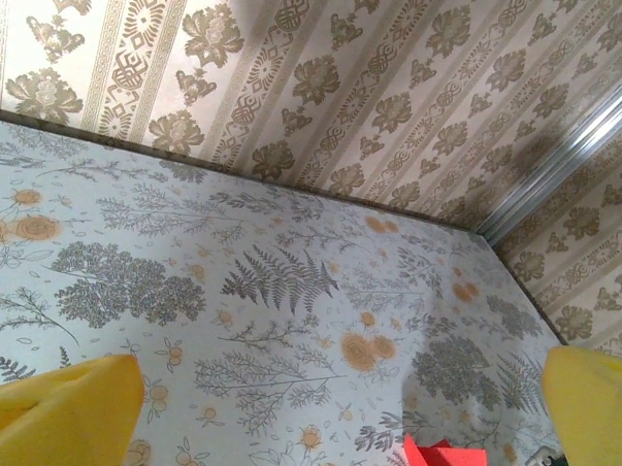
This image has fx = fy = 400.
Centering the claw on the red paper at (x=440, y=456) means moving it 9.5 cm right and 27.6 cm down.
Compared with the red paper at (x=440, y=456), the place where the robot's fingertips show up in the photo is higher.
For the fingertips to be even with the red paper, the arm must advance 16.5 cm.
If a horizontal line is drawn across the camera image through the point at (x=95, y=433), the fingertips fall above it.
